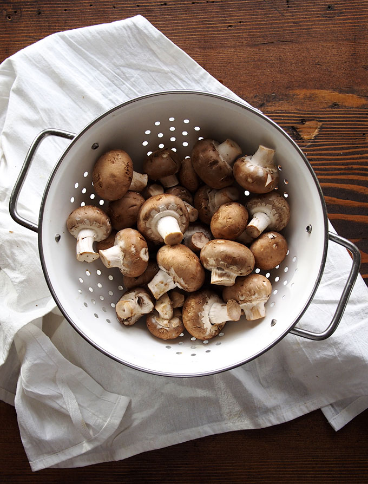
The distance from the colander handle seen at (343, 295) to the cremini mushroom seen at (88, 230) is 22.9 cm.
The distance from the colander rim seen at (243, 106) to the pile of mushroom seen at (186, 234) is 13.3 cm.
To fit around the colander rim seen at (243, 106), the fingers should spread 24.2 cm.
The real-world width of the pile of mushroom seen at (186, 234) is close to 18.5 cm.
